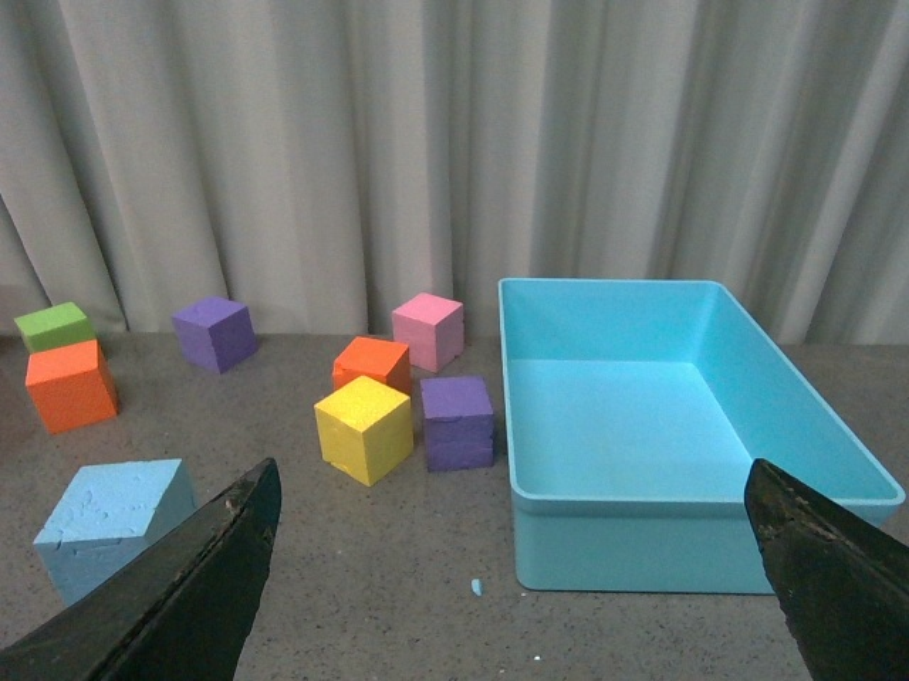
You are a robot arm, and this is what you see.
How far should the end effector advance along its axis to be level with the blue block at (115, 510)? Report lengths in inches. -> 6.2 in
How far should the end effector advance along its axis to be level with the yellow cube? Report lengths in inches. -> 11.5 in
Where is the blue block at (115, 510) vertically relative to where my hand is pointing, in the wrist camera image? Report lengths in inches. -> 6.9 in down
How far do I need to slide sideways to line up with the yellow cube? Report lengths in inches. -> 3.3 in left
